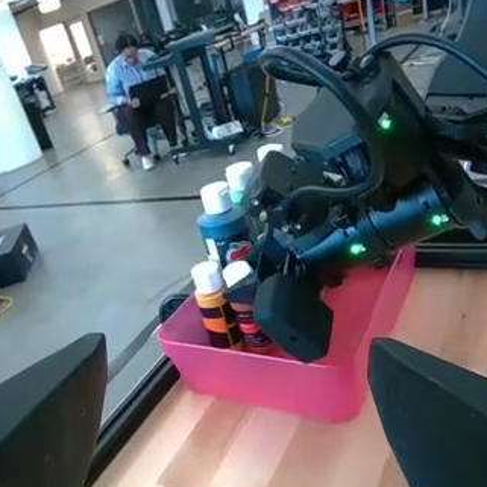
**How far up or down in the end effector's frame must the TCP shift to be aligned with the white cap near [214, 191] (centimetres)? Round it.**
Down 3 cm

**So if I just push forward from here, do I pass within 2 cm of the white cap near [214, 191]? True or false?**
False

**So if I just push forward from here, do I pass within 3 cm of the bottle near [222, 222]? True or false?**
False

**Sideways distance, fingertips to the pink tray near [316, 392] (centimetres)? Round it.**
Right 8 cm

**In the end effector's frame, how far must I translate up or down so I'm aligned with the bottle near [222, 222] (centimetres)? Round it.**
Down 6 cm

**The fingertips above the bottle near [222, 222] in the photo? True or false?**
False

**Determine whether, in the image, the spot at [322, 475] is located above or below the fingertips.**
Below

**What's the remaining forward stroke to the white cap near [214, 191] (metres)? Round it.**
0.37 m

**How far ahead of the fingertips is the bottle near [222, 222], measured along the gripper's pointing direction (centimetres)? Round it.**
36 cm

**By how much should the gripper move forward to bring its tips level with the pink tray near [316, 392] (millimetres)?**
229 mm

